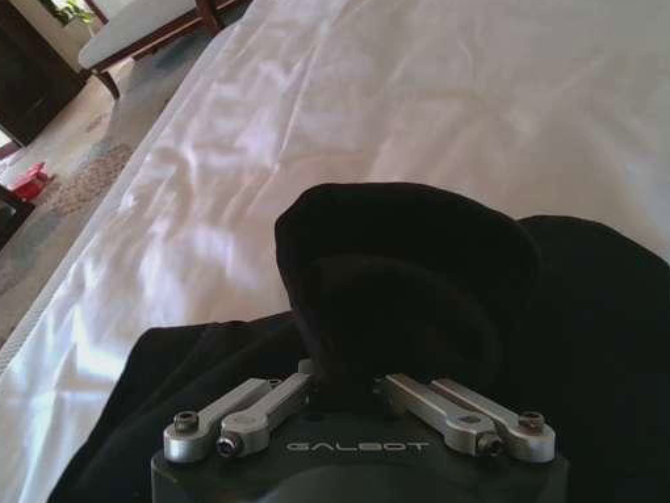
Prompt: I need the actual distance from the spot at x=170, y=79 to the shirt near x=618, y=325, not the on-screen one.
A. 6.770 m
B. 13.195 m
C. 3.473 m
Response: C. 3.473 m

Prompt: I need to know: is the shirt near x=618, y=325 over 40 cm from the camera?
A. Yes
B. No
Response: B. No

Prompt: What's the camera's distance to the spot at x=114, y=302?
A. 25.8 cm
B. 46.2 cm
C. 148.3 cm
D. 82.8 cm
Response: B. 46.2 cm

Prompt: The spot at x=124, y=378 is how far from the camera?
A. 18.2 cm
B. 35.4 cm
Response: B. 35.4 cm

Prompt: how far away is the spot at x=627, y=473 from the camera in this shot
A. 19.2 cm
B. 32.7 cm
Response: A. 19.2 cm

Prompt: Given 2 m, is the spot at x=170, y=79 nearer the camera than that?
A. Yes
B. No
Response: B. No

